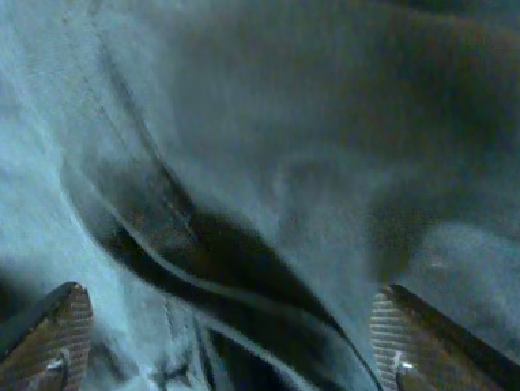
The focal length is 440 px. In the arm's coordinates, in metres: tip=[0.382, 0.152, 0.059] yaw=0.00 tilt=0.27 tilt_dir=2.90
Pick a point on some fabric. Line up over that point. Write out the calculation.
Fabric: pixel (241, 111)
Spot straight below the gripper: (260, 227)
Offset right in the image ≈ -0.006 m
Offset up in the image ≈ 0.034 m
Image right, in the arm's axes = (cos(yaw), sin(yaw)) = (cos(0.00), sin(0.00)) = (1.000, 0.000)
Image up, in the arm's axes = (-sin(yaw), cos(yaw)) = (0.000, 1.000)
Move = offset right × image right + offset up × image up = -0.006 × (1.000, 0.000) + 0.034 × (0.000, 1.000) = (-0.006, 0.034) m
Target = tip + move = (0.382, 0.152) + (-0.006, 0.034) = (0.376, 0.186) m
Distance to move = √((-0.006)² + 0.034²) = 0.035 m
Already lined up (within 0.02 m)? 0.035 ≥ 0.02, so no
